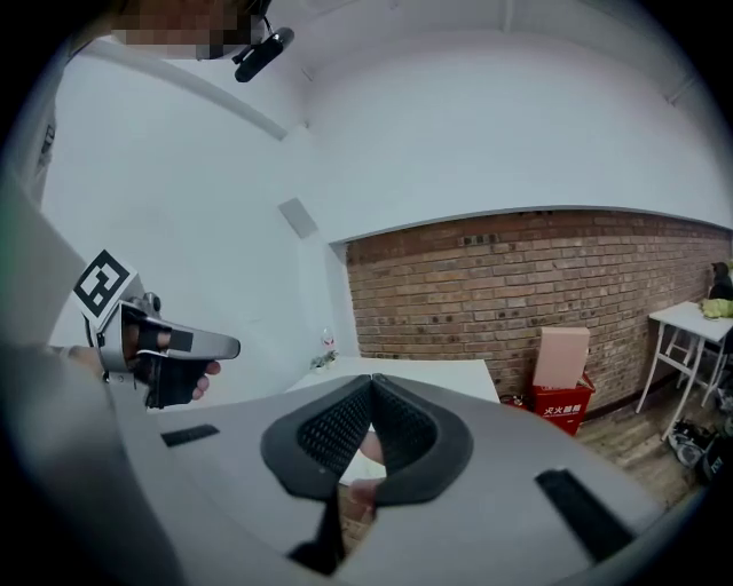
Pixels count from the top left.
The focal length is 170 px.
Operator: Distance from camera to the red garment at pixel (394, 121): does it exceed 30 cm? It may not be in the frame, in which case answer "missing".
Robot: missing
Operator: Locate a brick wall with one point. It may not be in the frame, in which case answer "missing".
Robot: (515, 285)
